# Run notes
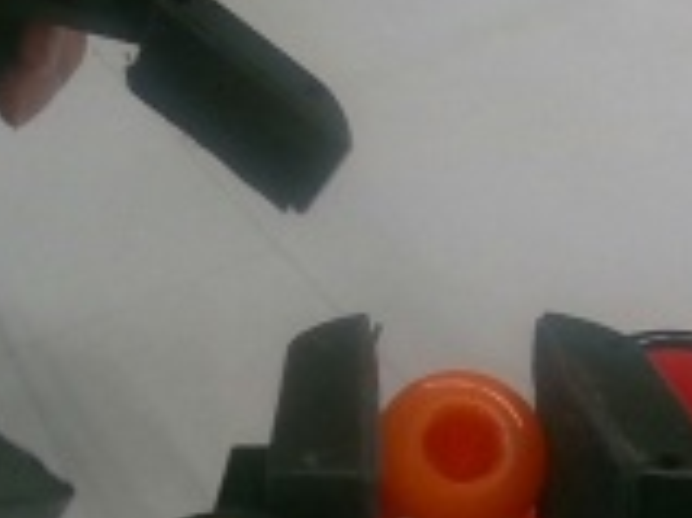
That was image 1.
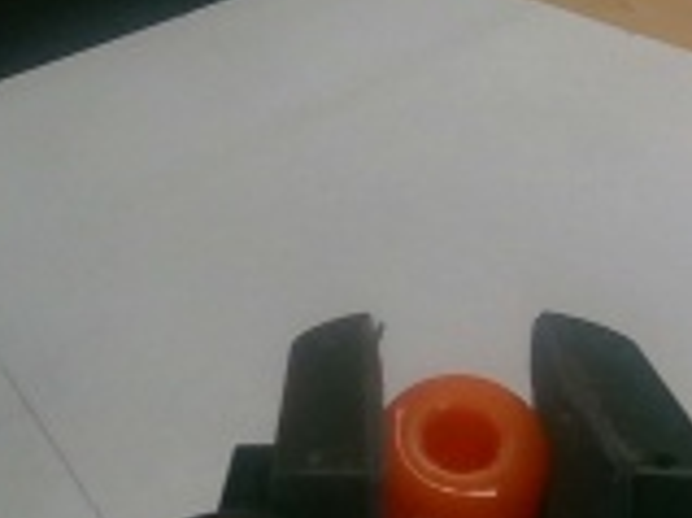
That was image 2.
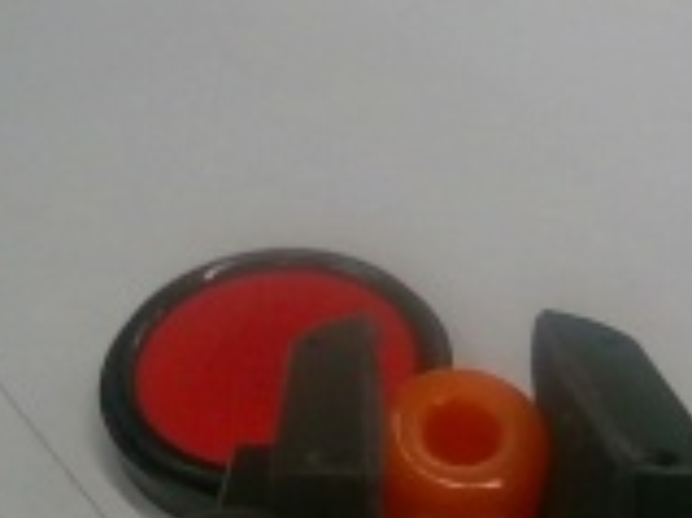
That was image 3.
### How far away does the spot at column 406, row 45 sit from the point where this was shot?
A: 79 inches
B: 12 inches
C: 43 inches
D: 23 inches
B

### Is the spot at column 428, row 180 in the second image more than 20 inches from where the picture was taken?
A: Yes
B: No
B

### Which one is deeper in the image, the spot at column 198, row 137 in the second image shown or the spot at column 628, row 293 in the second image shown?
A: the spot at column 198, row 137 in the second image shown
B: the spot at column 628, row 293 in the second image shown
A

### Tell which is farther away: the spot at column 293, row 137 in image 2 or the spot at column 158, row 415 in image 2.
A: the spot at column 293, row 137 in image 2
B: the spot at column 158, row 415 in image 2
A

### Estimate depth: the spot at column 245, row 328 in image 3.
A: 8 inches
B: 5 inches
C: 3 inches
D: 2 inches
A

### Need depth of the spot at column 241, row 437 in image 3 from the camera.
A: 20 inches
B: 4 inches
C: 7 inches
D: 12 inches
C

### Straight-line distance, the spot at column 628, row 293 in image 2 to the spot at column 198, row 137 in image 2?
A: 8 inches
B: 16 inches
A

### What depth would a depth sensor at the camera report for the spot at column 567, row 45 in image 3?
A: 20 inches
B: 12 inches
B

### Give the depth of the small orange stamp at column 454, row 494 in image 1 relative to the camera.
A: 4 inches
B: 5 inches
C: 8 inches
A

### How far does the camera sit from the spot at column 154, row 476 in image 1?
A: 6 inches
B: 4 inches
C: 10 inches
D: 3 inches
C

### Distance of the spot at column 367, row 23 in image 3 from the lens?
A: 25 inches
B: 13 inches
B

